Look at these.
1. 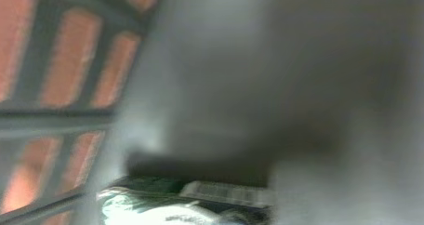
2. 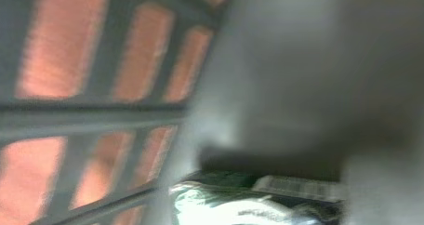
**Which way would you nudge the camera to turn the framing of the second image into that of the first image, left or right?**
right

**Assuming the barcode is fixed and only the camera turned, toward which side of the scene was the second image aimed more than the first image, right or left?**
left

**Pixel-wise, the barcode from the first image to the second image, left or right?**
right

